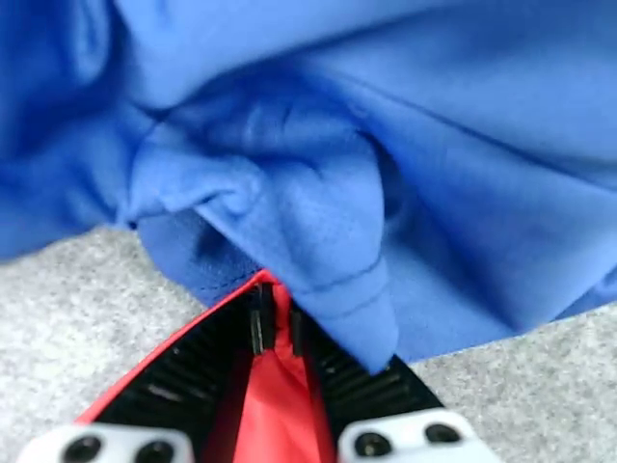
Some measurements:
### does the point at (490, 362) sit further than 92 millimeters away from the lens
Yes

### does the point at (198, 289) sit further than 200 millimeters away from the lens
No

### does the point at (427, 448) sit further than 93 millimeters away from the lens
No

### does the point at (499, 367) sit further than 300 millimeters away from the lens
No

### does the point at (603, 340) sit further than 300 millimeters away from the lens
No

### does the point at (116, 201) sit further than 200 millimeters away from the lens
No

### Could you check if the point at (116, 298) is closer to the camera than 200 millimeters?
Yes

